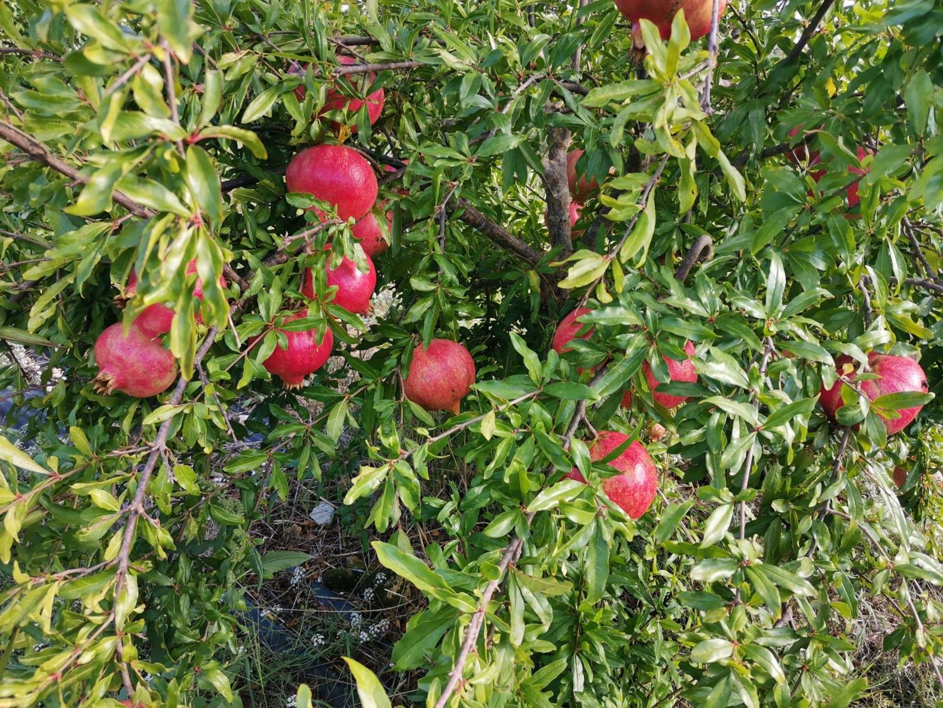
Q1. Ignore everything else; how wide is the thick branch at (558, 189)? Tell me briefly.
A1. Best guess: 3.6 cm.

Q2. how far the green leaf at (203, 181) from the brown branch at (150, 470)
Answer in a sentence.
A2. The distance is about 34.9 cm.

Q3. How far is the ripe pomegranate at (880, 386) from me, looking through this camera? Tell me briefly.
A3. Roughly 88.9 cm from the viewpoint.

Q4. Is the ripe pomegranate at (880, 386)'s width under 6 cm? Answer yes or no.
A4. no

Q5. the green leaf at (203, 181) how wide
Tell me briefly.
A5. 2.1 cm

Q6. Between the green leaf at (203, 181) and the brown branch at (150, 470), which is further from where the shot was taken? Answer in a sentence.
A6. The farther one is the brown branch.

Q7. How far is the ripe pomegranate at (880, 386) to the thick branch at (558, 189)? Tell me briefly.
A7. Around 59.4 cm.

